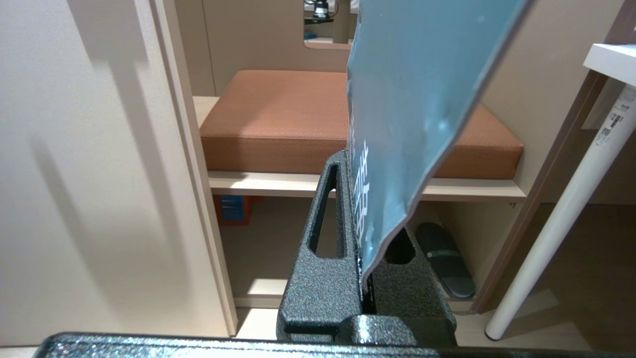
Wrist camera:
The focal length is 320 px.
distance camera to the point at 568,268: 104 cm
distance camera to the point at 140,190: 54 cm
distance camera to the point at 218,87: 105 cm
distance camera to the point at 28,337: 78 cm
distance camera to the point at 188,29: 95 cm
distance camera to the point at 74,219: 57 cm
